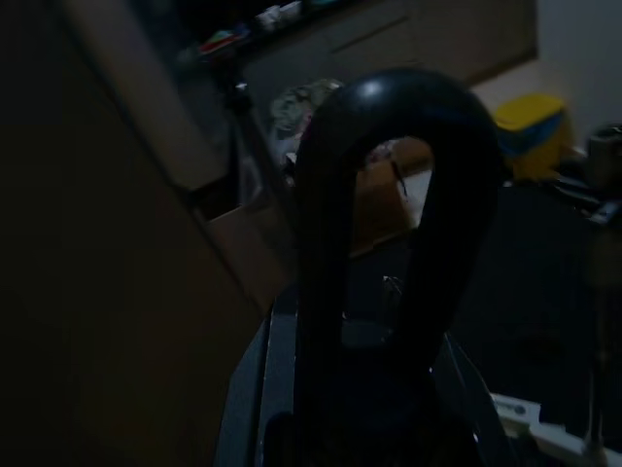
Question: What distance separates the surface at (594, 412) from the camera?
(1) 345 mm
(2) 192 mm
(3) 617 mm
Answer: 3

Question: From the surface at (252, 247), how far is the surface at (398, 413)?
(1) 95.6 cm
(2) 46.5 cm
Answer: 2

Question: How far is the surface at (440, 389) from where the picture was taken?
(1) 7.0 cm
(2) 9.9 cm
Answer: 1

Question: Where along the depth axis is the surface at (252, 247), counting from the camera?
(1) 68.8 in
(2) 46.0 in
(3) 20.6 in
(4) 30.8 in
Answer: 3

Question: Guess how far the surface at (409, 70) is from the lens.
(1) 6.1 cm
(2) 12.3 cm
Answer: 1

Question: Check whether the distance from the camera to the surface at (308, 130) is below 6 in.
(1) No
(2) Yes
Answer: 2

